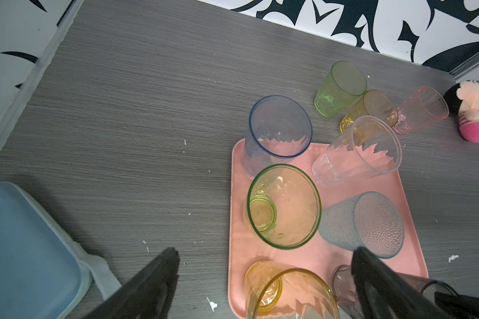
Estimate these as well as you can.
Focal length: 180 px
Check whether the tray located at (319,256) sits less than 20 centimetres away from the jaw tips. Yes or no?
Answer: No
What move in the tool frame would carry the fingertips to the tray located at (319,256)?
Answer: Right: 10.1 centimetres, down: 20.6 centimetres, forward: 14.9 centimetres
